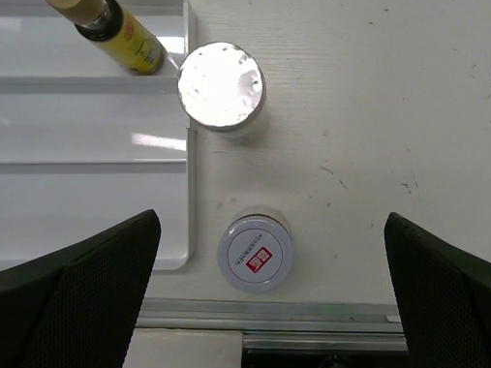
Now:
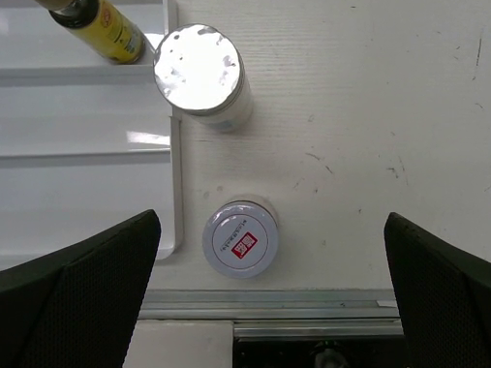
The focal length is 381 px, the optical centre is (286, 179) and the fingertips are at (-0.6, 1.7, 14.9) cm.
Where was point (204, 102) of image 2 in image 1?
[226, 119]
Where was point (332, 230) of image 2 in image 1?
[344, 245]
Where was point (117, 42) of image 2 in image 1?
[138, 53]
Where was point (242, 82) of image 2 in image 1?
[263, 100]
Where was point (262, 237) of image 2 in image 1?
[277, 252]
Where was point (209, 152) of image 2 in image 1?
[224, 163]
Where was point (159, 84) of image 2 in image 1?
[182, 100]
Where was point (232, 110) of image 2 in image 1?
[251, 126]
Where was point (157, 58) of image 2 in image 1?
[180, 74]
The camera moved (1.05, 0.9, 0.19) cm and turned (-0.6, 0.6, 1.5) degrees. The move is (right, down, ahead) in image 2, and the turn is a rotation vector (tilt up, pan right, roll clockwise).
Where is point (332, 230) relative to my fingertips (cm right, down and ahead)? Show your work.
Match in image 1: (344, 245)
Lens distortion: small
Corrected for the turn = (344, 245) rotated by (0.6, -0.6, -1.5) degrees = (341, 239)
Parallax in x = 341 - 332 = 9 px, too small to triangulate
Estimated depth ≈ 40.1 cm
Right of the camera = (x - centre x) × depth / focal length = (332 - 286) × 40.1 / 381 = 4.8 cm
Down from the camera = (y - centre y) × depth / focal length = (230 - 179) × 40.1 / 381 = 5.4 cm
From the fingertips = (right, down, depth) - fingertips = (4.8, 5.4, 40.1) - (-0.6, 1.7, 14.9) = (5.4, 3.7, 25.2) cm
Between the fingers? no
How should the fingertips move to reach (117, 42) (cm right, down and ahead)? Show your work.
Match in image 1: (138, 53)
Lens distortion: small
Corrected for the turn = (138, 53) rotated by (0.6, -0.6, -1.5) degrees = (130, 52)
Parallax in x = 130 - 117 = 13 px
Pixels from centre = 130 - 286 = -156 px
Depth = (focal length × move right - pixels from centre × move ahead) / parallax = (381 × 1.05 - (-156) × 0.19) / 13 = (400.05 - (-29.64)) / 13 = 429.69 / 13 = 33.1 cm
Right of the camera ≈ -14.9 cm
Down from the camera ≈ -12.1 cm
From the fingertips = (right, down, depth) - fingertips = (-14.9, -12.1, 33.1) - (-0.6, 1.7, 14.9) = (-14.3, -13.8, 18.2) cm
Between the fingers? no
